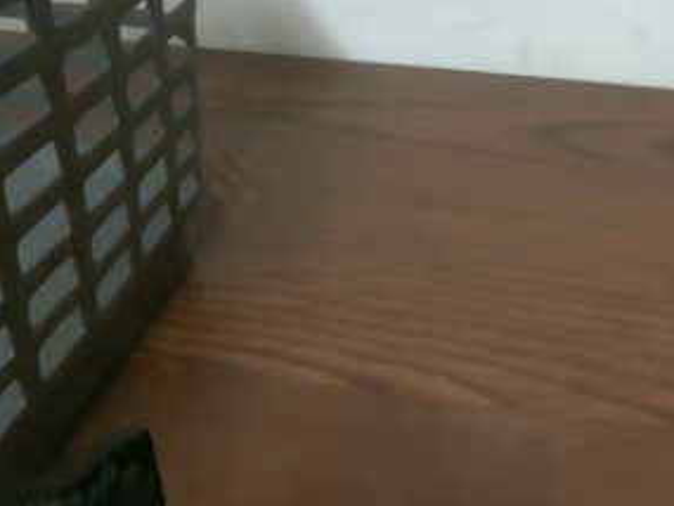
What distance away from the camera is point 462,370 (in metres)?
0.335

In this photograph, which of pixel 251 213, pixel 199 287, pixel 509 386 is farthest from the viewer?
pixel 251 213

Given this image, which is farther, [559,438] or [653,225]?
[653,225]

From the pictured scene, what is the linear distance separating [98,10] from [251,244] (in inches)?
6.92

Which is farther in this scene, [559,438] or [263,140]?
[263,140]

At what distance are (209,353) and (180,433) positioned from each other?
4.4 cm

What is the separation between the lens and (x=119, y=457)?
0.094m

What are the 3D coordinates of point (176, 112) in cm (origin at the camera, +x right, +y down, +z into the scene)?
(-6.7, -6.2, 35.1)

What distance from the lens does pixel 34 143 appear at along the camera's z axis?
251mm

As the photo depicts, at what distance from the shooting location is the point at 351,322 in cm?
36.6

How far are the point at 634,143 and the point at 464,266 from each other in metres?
0.185

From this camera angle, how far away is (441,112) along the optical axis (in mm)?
545

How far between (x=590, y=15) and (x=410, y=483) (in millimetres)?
411

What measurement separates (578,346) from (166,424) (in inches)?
6.90

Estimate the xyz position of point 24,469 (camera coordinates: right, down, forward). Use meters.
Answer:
(-0.103, 0.073, 0.295)

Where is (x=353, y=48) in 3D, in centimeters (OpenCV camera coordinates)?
(1.6, -16.9, 63.5)

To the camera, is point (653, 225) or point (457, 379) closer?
point (457, 379)

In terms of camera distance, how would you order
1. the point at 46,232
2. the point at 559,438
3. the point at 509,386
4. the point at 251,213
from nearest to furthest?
the point at 46,232 < the point at 559,438 < the point at 509,386 < the point at 251,213

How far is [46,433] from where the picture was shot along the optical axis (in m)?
0.306

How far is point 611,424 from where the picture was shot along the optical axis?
0.988 ft

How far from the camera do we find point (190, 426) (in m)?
0.323

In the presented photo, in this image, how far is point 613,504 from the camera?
10.67 inches

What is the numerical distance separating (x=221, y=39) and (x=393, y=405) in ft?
1.439
